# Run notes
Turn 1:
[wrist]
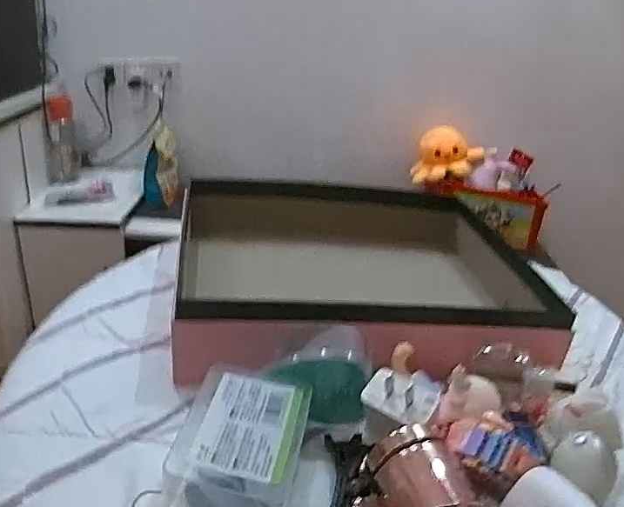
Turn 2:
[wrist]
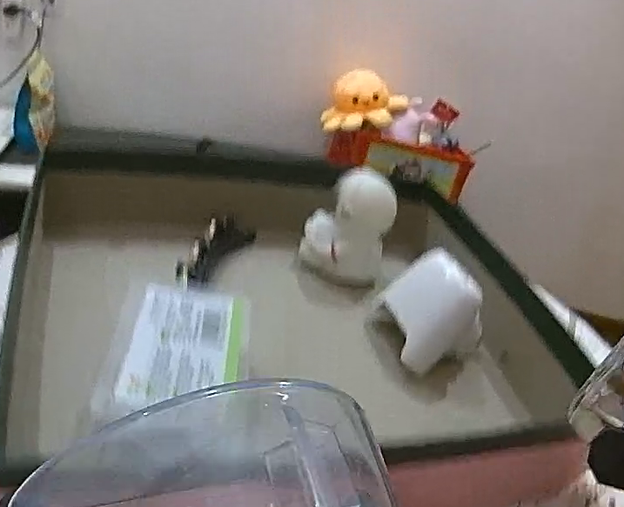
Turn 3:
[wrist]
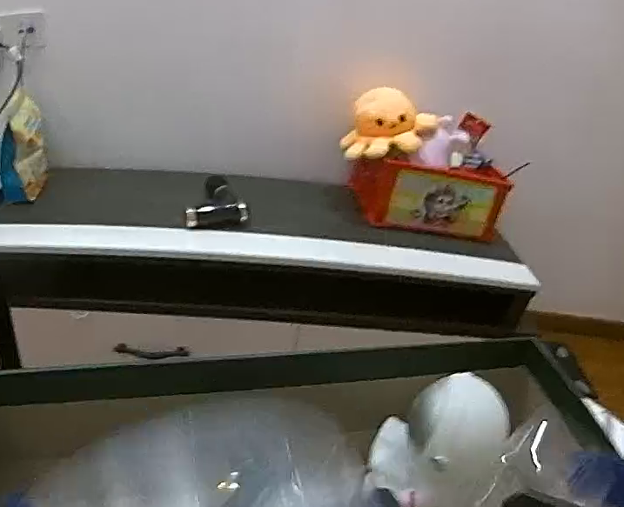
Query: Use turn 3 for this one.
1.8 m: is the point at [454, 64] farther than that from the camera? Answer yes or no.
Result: no
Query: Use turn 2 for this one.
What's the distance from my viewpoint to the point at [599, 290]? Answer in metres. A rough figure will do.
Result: 1.9
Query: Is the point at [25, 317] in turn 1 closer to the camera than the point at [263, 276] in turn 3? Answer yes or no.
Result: no
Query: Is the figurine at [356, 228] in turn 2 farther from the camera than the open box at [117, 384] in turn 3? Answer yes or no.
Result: yes
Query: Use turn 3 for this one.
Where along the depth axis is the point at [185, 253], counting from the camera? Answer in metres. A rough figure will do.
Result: 0.9
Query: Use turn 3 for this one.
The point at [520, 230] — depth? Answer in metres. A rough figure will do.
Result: 1.5
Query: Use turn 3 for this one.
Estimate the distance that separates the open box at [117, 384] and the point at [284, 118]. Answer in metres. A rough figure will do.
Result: 1.1
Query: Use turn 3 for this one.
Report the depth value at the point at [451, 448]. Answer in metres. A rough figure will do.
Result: 0.2
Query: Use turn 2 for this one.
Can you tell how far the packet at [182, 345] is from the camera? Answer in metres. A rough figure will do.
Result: 0.2
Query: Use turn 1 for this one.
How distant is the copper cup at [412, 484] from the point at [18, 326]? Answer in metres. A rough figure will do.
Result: 1.3
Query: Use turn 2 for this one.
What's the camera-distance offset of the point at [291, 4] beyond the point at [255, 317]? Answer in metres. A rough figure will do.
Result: 1.0
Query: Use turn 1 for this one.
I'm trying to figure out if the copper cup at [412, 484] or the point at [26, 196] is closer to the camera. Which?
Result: copper cup at [412, 484]
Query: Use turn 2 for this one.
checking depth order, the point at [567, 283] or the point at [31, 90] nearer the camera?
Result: point at [31, 90]
